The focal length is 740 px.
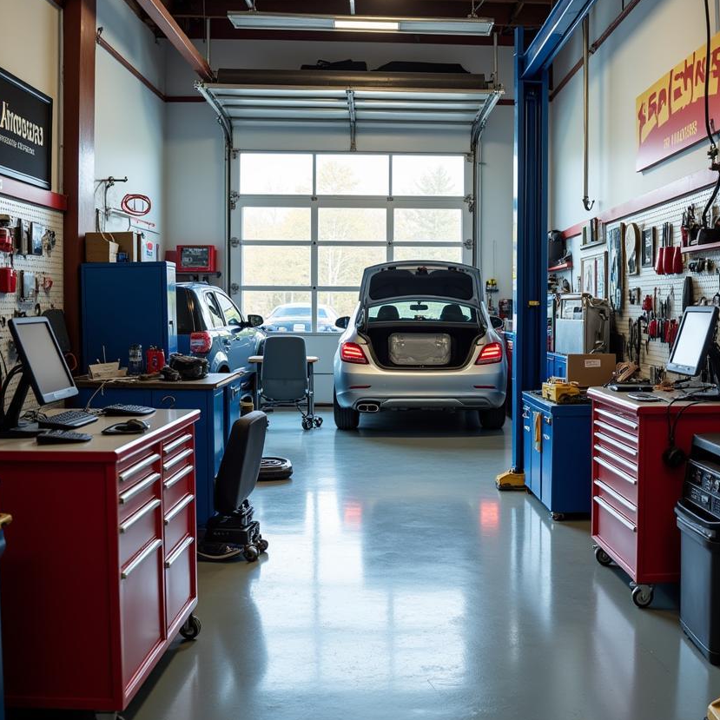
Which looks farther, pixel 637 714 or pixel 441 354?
pixel 441 354

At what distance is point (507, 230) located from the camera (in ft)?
32.0

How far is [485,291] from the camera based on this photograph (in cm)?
969

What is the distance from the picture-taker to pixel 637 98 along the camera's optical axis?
5.72 m

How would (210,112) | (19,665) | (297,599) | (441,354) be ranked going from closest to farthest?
(19,665) < (297,599) < (441,354) < (210,112)

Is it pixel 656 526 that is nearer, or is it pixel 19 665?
pixel 19 665

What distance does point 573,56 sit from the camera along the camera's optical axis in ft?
26.3

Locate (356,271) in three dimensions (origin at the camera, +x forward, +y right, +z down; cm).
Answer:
(986, -4, -118)

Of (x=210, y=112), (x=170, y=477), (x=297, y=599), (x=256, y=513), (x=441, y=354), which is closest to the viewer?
(x=170, y=477)

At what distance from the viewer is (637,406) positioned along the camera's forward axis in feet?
10.2

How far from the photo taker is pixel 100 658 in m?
2.17

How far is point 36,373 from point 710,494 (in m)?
2.47

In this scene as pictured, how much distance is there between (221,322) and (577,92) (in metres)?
4.47

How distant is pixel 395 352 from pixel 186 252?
12.1ft

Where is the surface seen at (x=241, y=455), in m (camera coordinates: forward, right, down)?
(3.53, -0.56, 0.45)

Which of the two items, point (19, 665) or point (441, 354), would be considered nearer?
point (19, 665)

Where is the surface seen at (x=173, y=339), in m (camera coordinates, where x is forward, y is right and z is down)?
(4.81, -1.19, -0.13)

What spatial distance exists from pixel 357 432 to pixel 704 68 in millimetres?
4472

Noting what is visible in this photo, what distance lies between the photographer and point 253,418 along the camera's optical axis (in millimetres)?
3521

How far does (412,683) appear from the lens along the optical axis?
2.49 metres

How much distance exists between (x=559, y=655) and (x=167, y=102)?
878 centimetres

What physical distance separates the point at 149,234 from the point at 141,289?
173 inches

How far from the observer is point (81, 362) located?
482 centimetres
